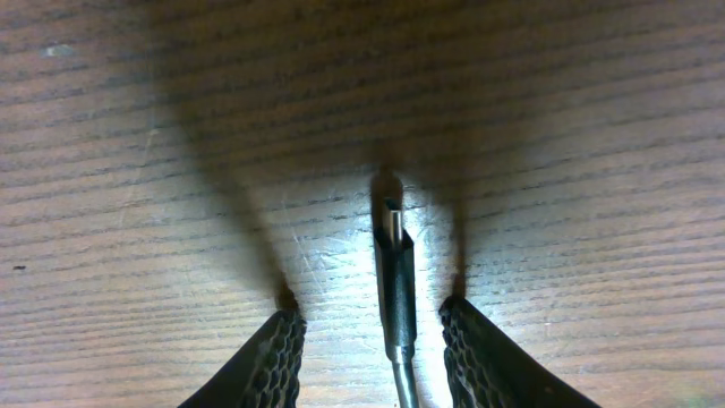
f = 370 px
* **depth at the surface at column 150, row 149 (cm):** 6.7
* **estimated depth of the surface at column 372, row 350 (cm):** 10.5
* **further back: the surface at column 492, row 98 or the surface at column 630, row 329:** surface at column 630, row 329
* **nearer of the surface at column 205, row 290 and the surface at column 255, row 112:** surface at column 255, row 112
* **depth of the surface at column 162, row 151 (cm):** 6.7
